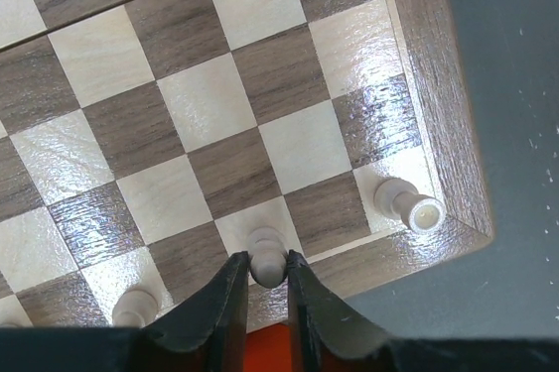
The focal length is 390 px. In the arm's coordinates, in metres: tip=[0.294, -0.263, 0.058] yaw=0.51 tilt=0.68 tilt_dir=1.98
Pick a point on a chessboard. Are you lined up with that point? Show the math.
Chessboard: at (136, 120)
Going straight down, the gripper lands at: (266, 262)
Error right in the picture ≈ -0.050 m
Error up in the picture ≈ 0.054 m
Picture right, in the arm's axes = (cos(yaw), sin(yaw)) = (cos(0.51), sin(0.51)) = (0.873, 0.488)
Picture up, in the arm's axes = (-sin(yaw), cos(yaw)) = (-0.488, 0.873)
Move = error right × picture right + error up × picture up = -0.050 × (0.873, 0.488) + 0.054 × (-0.488, 0.873) = (-0.070, 0.023) m
New position = tip + move = (0.294, -0.263) + (-0.070, 0.023) = (0.224, -0.240) m
Distance to move = √((-0.070)² + 0.023²) = 0.074 m
Lined up (within 0.02 m)? 0.074 ≥ 0.02, so no
